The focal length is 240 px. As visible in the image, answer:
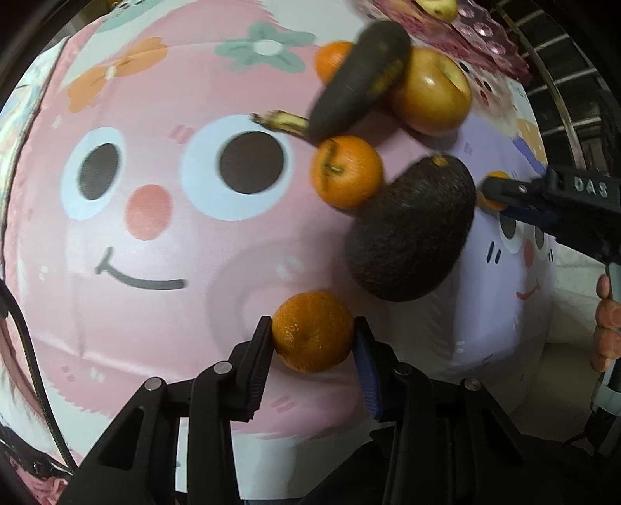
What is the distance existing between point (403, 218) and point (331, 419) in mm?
147

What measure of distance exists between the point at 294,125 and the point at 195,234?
8.4 cm

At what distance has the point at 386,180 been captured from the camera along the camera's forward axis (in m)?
0.147

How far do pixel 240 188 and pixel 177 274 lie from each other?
6.1 centimetres

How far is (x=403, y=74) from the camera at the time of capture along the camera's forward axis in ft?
0.323

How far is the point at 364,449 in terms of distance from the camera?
0.155 meters

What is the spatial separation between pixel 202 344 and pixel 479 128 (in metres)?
0.305

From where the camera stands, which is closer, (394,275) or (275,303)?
(394,275)

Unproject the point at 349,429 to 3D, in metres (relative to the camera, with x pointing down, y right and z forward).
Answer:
(0.130, 0.031, 0.154)

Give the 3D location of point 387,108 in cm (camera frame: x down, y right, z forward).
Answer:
(-11.6, 5.9, 14.5)

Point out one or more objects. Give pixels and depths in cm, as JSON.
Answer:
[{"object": "orange mandarin", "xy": [312, 330], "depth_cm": 9.3}]

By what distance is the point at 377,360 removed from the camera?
78 mm

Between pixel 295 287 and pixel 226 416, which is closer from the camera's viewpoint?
pixel 226 416

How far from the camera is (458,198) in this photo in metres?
0.083

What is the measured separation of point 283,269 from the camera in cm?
13.6

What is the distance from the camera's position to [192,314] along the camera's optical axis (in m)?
0.126

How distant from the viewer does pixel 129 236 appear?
11.4 centimetres

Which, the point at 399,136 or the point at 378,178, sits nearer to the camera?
the point at 378,178
